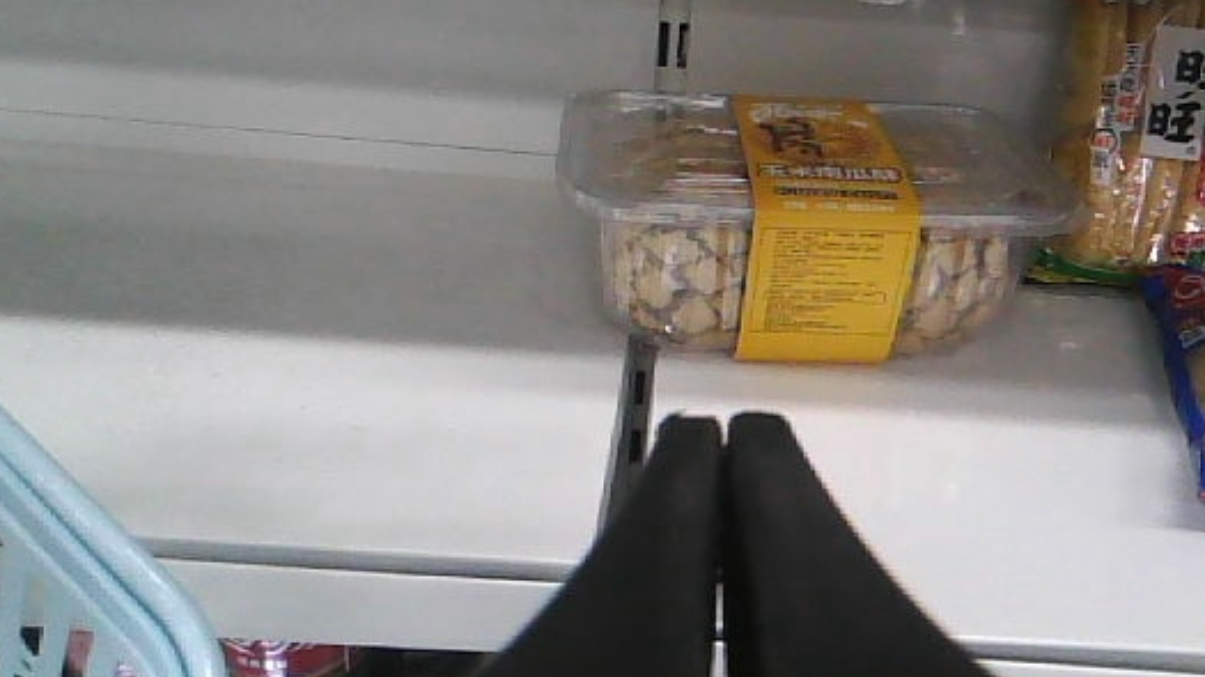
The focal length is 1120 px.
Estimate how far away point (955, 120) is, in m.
0.62
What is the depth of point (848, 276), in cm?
50.5
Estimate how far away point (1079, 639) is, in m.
0.39
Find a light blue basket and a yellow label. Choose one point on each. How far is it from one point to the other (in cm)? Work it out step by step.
Light blue basket: pixel (88, 611), depth ≈ 27.7 cm
Yellow label: pixel (838, 214), depth ≈ 49.0 cm
Gap in the image plane ≈ 22.7 cm
Depth gap = 49.0 - 27.7 = 21.3 cm
Total distance = √(gap in the image plane² + depth gap²) = √(22.7² + 21.3²) = 31.1 cm
